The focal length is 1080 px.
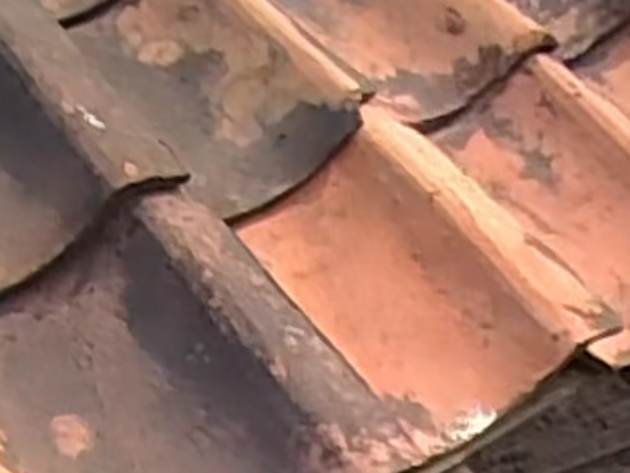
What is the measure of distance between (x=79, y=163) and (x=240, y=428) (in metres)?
0.215

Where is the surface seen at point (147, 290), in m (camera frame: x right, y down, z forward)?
(-0.110, 0.035, 0.706)

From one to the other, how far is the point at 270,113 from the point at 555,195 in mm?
239

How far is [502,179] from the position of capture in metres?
0.892

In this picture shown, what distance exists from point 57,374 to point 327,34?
417 mm

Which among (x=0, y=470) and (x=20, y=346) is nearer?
(x=0, y=470)

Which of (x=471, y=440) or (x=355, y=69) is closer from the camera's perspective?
(x=471, y=440)

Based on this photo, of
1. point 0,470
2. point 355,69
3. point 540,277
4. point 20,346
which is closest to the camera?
point 0,470

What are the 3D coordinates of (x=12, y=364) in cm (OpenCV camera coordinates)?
(-19.5, 8.3, 68.7)

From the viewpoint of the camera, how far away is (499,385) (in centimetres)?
73.8

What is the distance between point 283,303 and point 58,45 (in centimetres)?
27.7

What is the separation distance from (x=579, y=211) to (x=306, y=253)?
9.21 inches

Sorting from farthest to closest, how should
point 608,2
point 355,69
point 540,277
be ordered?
point 608,2, point 355,69, point 540,277

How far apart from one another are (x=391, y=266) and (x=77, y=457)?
0.848 feet

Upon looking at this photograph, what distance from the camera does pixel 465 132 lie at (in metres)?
0.916

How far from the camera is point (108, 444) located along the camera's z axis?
2.193 feet

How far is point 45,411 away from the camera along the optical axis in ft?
2.208

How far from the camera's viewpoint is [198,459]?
2.187 ft

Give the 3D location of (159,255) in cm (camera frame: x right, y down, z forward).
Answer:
(-10.3, 1.2, 71.1)

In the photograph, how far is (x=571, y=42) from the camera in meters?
1.012

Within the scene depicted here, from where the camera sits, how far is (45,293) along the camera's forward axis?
2.357 ft

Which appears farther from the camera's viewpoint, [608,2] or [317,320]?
[608,2]

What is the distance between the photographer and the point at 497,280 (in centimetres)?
76.3
